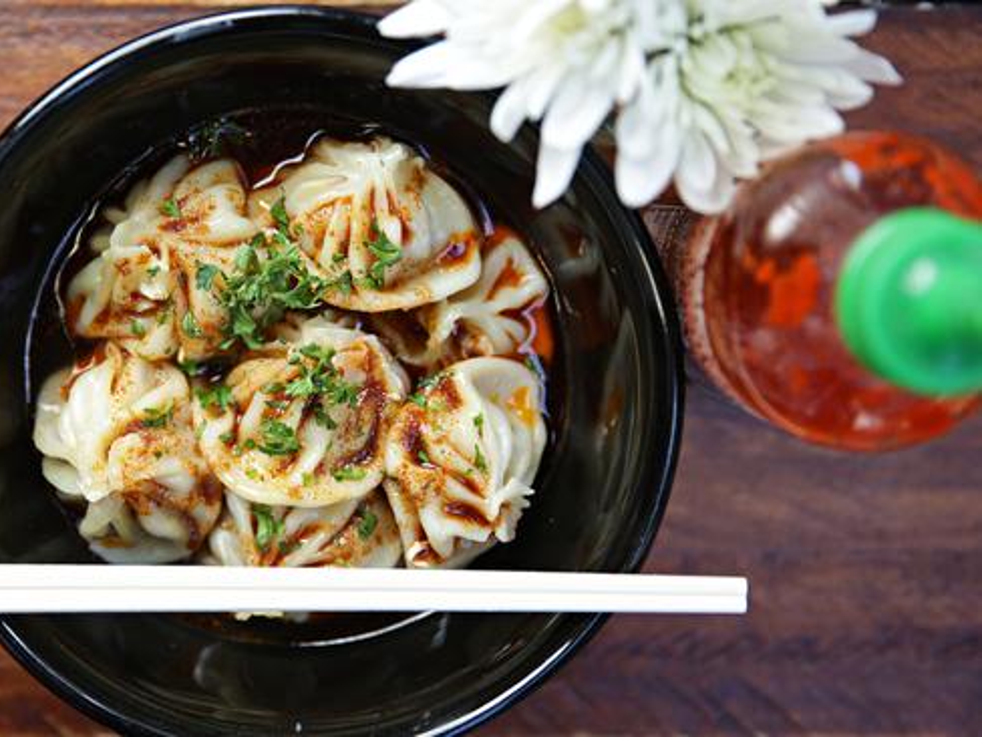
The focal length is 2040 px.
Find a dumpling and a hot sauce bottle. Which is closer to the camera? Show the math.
Dumpling: pixel (377, 224), depth ≈ 53.2 cm
Hot sauce bottle: pixel (844, 290), depth ≈ 45.1 cm
Compare the depths: 45.1 < 53.2
Answer: hot sauce bottle
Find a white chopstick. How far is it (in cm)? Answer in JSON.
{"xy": [270, 588], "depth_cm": 50.5}
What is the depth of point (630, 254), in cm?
50.8
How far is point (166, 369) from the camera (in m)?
0.539
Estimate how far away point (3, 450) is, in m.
0.543
